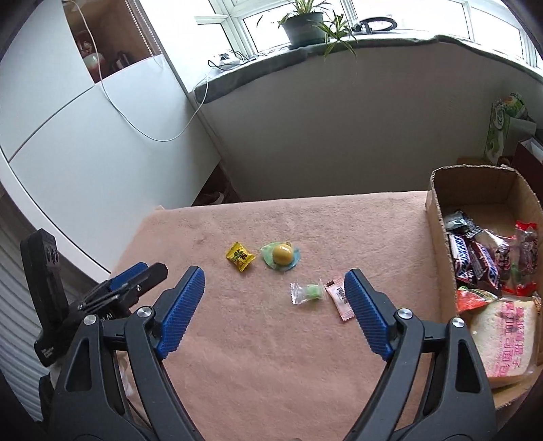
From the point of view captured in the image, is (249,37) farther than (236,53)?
Yes

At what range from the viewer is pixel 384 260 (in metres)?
0.213

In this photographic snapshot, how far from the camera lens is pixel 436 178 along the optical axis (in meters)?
0.193

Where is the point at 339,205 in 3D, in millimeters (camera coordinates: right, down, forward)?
(96, -13, 291)

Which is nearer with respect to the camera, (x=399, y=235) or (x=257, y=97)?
(x=399, y=235)

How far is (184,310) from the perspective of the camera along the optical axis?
0.275 feet

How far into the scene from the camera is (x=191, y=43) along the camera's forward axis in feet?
2.021

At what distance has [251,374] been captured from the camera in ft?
0.573

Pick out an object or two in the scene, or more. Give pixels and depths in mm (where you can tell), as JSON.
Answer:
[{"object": "pink wrapped candy", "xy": [339, 298], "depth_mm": 201}, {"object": "pink cloth-covered table", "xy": [271, 356], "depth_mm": 185}, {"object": "potted plant", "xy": [301, 24]}, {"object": "cardboard box", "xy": [437, 217], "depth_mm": 160}, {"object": "clear-wrapped green candy", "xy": [308, 292]}, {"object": "yellow wrapped candy", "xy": [240, 256], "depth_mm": 280}]

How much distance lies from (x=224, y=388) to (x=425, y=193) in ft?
1.185

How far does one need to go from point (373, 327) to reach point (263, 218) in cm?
26.4

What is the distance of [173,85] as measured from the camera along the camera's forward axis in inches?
23.06

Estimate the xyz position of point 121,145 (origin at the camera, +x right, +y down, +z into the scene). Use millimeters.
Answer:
(-407, -186, 435)

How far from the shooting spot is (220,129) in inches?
29.10

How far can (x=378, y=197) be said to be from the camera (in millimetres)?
273

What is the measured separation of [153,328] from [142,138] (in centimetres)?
60.7

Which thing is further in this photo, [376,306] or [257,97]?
[257,97]

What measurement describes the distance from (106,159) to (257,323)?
1.693 ft
